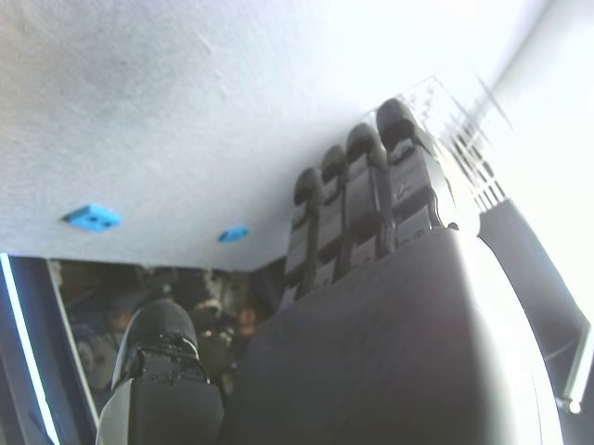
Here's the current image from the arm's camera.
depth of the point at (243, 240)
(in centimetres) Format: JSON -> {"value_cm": 58.1}
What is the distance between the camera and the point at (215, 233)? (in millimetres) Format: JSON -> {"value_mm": 479}
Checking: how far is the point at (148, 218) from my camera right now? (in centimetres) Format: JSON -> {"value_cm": 34.4}
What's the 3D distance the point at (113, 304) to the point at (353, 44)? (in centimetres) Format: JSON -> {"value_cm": 138.1}
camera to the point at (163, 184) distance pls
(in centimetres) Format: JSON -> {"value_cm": 30.0}
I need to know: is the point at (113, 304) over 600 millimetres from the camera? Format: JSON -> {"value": true}
